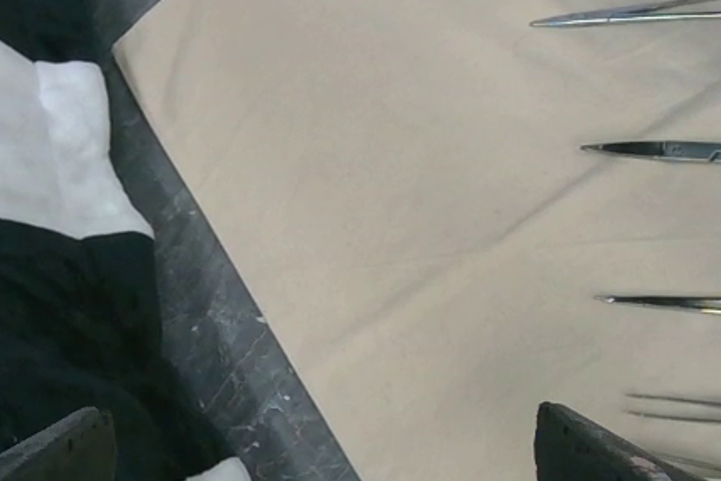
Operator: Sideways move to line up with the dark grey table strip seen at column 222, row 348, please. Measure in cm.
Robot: The side offset from the fingertips to the dark grey table strip seen at column 222, row 348 works out to 6.2 centimetres to the left.
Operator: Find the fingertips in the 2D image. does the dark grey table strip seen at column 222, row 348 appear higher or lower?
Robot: In the 2D image, the dark grey table strip seen at column 222, row 348 appears higher than the fingertips.
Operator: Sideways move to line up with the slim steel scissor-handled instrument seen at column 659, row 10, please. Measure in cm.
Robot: The side offset from the fingertips to the slim steel scissor-handled instrument seen at column 659, row 10 works out to 18.8 centimetres to the right.
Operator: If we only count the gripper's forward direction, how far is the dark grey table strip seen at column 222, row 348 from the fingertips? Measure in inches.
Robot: Along the tool axis, the dark grey table strip seen at column 222, row 348 sits beyond the tool tip by 7.5 inches.
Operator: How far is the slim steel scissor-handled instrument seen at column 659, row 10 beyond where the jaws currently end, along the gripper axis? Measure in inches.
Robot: Along the tool axis, the slim steel scissor-handled instrument seen at column 659, row 10 sits beyond the tool tip by 12.4 inches.
